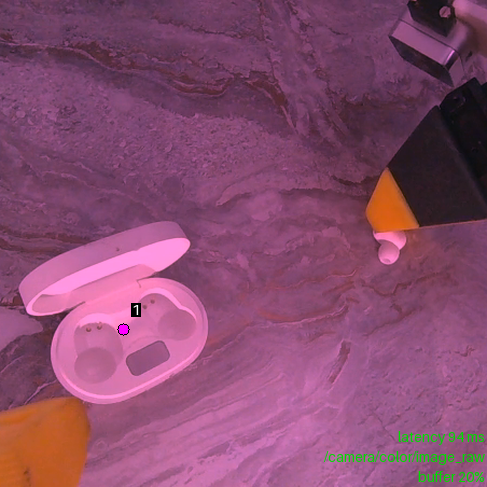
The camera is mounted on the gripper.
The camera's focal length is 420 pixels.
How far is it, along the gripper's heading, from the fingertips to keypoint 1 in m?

0.066 metres

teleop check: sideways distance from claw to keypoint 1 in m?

left by 0.067 metres

